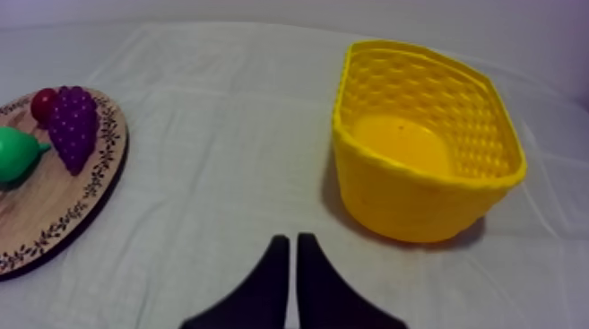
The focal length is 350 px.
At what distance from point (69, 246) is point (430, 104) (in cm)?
43.3

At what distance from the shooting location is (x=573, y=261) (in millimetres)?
301

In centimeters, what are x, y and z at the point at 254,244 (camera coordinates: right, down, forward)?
(-3.5, 7.0, 29.8)

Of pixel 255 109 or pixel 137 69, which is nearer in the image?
pixel 255 109

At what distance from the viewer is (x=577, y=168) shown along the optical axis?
0.422 meters

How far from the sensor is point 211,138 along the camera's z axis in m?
0.386

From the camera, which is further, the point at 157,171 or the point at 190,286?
the point at 157,171

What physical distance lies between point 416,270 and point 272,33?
0.468 meters

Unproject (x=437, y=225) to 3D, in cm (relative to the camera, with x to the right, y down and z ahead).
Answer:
(12.2, 5.2, 27.6)

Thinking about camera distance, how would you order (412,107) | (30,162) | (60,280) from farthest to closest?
(412,107) > (30,162) > (60,280)

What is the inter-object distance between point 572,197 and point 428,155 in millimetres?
238

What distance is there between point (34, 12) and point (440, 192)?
0.892 metres

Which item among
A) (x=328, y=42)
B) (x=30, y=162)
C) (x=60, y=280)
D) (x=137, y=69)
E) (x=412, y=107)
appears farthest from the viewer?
(x=328, y=42)

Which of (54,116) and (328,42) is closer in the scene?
(54,116)

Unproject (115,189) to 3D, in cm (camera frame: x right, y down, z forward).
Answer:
(-18.2, 2.5, 32.0)

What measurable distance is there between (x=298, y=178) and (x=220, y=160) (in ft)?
0.278

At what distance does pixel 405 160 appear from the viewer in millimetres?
384

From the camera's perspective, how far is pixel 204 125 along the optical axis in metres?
0.402

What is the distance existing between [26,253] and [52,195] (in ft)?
0.248

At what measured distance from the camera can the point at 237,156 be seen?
37.1 centimetres

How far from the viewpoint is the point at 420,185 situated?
24.1cm

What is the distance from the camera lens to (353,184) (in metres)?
0.283

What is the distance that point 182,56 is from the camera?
51.0 cm
